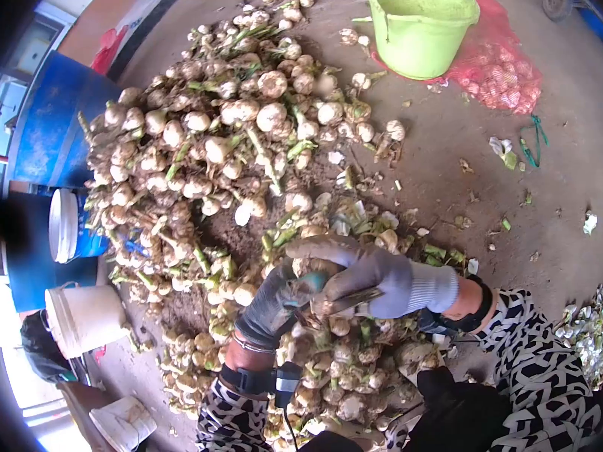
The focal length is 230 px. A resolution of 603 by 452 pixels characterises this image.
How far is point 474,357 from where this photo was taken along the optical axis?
0.44 m

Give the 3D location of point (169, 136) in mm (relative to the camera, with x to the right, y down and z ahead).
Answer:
(-265, -174, 382)

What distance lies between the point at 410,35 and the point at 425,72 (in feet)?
0.46

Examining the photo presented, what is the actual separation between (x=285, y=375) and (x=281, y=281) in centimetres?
13.1

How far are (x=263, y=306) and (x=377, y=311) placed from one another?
133 millimetres

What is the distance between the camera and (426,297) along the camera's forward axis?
21.0 cm

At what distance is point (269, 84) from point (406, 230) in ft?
1.42

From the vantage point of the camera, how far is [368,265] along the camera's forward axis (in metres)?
0.22

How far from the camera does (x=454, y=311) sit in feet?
0.71

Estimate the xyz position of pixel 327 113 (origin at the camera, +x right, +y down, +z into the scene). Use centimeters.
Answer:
(5.4, -24.7, 46.4)

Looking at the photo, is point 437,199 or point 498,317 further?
point 437,199

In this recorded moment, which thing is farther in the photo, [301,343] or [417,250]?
[417,250]

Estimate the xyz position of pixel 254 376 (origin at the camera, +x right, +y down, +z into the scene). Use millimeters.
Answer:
(-65, 199, 257)

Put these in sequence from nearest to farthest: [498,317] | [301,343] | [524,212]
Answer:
[498,317] → [301,343] → [524,212]

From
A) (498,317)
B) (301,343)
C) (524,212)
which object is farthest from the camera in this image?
(524,212)

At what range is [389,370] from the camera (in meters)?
0.42

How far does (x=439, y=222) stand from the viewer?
47.6 centimetres

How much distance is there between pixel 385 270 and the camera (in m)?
0.22

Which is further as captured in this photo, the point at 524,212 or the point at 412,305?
the point at 524,212

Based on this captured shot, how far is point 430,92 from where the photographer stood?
0.48 m

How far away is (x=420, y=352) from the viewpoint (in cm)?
42.2

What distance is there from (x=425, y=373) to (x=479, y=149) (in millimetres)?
579

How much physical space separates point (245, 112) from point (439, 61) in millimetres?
484
